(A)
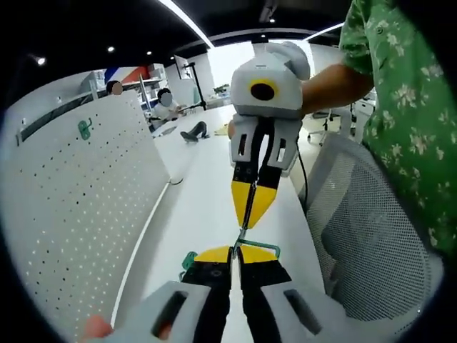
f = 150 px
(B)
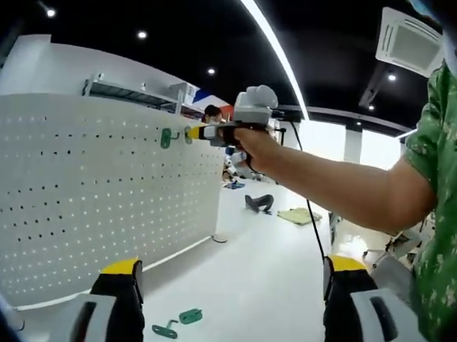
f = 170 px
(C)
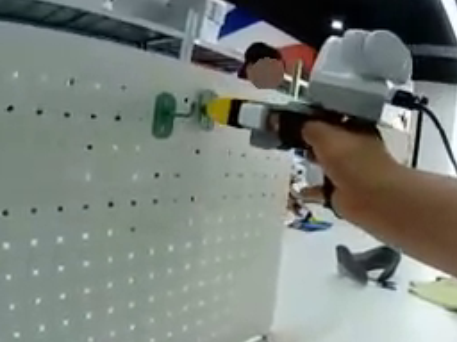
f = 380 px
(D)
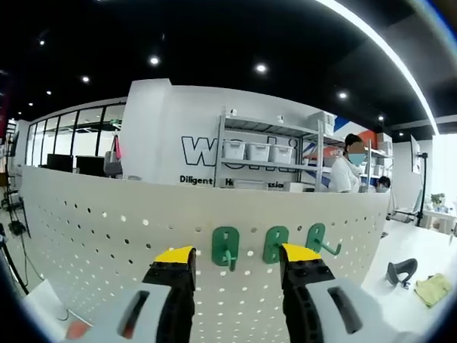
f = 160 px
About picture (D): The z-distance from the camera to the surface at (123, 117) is 211.0 centimetres.
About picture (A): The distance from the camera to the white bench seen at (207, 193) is 45.4 centimetres.
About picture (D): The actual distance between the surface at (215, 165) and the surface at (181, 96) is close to 131.9 centimetres.
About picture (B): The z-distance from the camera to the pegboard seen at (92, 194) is 21.5 centimetres.
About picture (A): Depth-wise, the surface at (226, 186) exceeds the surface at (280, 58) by 35.4 centimetres.
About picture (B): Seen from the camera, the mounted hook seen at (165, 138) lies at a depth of 34.0 centimetres.
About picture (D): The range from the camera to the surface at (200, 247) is 13.7 centimetres.
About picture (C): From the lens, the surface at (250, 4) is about 396.7 centimetres away.
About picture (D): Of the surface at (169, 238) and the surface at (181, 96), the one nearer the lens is the surface at (169, 238).
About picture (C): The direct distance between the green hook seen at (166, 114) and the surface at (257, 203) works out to 19.6 centimetres.
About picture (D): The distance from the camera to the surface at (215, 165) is 255.5 centimetres.
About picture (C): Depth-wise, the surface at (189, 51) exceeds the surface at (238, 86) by 221.7 centimetres.
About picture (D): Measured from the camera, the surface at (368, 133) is 298.9 centimetres away.
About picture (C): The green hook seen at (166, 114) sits 36.6 centimetres from the camera.
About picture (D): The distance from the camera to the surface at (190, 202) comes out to 13.5 centimetres.
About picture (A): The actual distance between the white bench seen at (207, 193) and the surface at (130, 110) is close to 35.7 centimetres.
